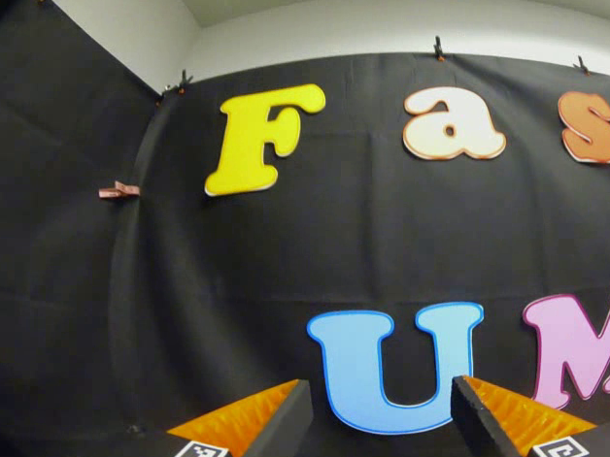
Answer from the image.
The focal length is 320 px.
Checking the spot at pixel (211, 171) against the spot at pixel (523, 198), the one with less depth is the spot at pixel (523, 198).
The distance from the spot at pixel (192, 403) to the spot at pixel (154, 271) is 0.35 m.
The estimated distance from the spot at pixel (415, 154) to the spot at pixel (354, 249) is 0.27 m.
